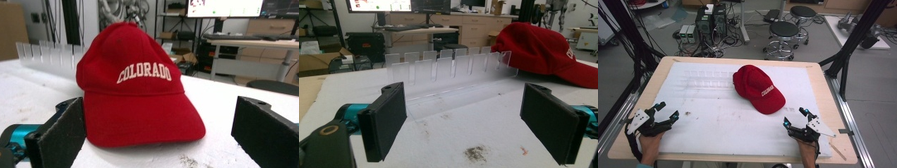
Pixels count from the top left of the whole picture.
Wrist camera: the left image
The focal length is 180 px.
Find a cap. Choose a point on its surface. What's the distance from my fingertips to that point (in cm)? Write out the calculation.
Where the fingertips would meet: at (154, 112), depth ≈ 11.2 cm
Cap: at (138, 90), depth ≈ 23.4 cm
Forward = object depth - fingertip depth = 23.4 - 11.2 = 12.2 cm
Right of the fingertips ≈ -1.0 cm
Down from the fingertips ≈ -2.0 cm
Distance = sqrt(forward^2 + right^2 + down^2) = sqrt(12.2^2 + (-1.0)^2 + (-2.0)^2) = 12.4 cm
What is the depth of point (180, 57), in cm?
254.2
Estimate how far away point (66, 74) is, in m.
0.407
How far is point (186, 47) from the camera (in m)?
3.072
